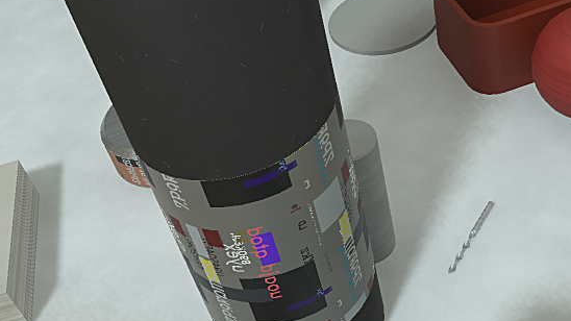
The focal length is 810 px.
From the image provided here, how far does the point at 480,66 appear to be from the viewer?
52.3cm

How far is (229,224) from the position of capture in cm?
32.0

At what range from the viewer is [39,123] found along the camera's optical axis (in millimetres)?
620

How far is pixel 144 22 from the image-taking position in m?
0.255

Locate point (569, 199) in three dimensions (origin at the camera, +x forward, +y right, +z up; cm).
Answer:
(45.9, 16.4, -2.3)

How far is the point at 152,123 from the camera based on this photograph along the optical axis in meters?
0.290

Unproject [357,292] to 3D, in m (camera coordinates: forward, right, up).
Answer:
(0.380, 0.034, -0.062)

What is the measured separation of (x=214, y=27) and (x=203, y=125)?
0.132 ft

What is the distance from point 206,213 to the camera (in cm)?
31.8

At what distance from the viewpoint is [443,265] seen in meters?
0.445

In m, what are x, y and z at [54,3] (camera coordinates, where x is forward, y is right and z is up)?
(0.751, -0.213, 0.145)

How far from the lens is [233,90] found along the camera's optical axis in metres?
0.276

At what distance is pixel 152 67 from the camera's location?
268mm
